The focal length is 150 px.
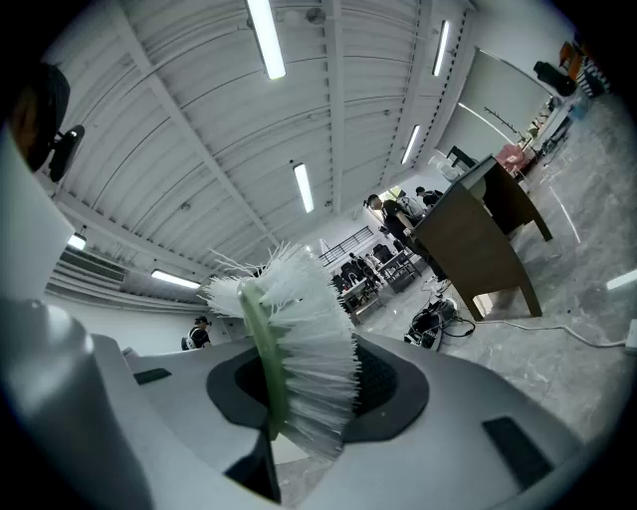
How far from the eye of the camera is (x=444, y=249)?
720 millimetres

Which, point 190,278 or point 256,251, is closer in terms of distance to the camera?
point 190,278

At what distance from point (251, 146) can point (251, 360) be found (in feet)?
7.957

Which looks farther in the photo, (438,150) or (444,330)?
(438,150)

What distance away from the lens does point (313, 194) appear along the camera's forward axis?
3244 millimetres

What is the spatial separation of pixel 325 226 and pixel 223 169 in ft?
9.687

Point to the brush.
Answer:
(304, 344)

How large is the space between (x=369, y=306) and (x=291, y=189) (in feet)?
10.072

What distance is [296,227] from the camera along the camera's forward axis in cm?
382.7

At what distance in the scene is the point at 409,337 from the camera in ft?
3.086

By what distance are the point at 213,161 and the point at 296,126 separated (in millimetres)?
1259

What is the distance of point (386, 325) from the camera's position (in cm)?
197.6

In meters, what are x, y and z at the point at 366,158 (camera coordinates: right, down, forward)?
(1.133, -2.356, 3.171)

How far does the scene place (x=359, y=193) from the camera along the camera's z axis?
4.289 m

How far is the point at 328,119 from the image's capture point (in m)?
1.911

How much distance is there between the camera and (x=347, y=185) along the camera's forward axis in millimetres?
3654

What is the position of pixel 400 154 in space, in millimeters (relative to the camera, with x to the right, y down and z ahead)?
(2358, -2969, 3593)

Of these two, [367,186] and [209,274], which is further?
[367,186]
